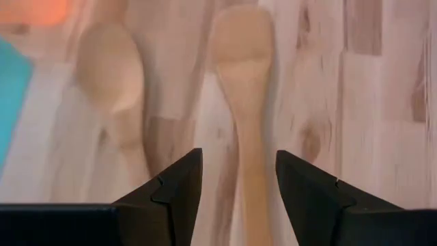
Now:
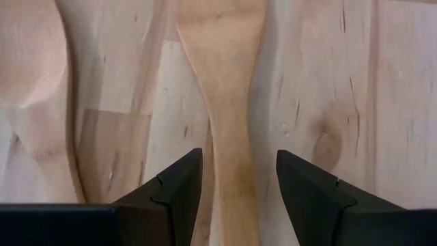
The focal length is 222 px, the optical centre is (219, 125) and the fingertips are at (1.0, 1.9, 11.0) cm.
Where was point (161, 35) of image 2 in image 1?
[203, 68]
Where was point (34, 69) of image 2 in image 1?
[120, 88]
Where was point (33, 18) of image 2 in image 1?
[120, 55]
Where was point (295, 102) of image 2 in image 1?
[290, 115]
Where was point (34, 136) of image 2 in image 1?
[119, 132]
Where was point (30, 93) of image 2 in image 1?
[116, 104]
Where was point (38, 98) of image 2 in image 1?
[122, 108]
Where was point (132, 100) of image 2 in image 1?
[183, 111]
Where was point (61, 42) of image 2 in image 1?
[138, 71]
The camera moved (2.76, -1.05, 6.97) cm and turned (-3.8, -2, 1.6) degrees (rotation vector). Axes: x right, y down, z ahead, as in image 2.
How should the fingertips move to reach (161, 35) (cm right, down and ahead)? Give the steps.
Match in image 1: (203, 68)
Lens distortion: small
Without the rotation = (203, 68) rotated by (3.8, 2, -1.6) degrees = (209, 53)
Shift in x = 209 - 161 = 48 px
Pixels from centre = 209 - 219 = -10 px
Depth = (focal length * move right - pixels from centre * move ahead) / shift = (222 * 2.76 - (-10) * 6.97) / 48 = (612.72 - (-69.7)) / 48 = 682.42 / 48 = 14.2 cm
Right of the camera = (x - centre x) * depth / focal length = (161 - 219) * 14.2 / 222 = -3.7 cm
Down from the camera = (y - centre y) * depth / focal length = (35 - 125) * 14.2 / 222 = -5.8 cm
From the fingertips = (right, down, depth) - fingertips = (-3.7, -5.8, 14.2) - (1.0, 1.9, 11.0) = (-4.7, -7.7, 3.2) cm
Between the fingers? no
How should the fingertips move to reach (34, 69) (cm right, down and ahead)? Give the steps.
Match in image 1: (120, 88)
Lens distortion: small
Without the rotation = (120, 88) rotated by (3.8, 2, -1.6) degrees = (127, 76)
Shift in x = 127 - 34 = 93 px
Pixels from centre = 127 - 219 = -92 px
Depth = (focal length * move right - pixels from centre * move ahead) / shift = (222 * 2.76 - (-92) * 6.97) / 93 = (612.72 - (-641.24)) / 93 = 1253.96 / 93 = 13.5 cm
Right of the camera: about -11.5 cm
Down from the camera: about -3.4 cm
From the fingertips = (right, down, depth) - fingertips = (-11.5, -3.4, 13.5) - (1.0, 1.9, 11.0) = (-12.5, -5.3, 2.5) cm
Between the fingers? no
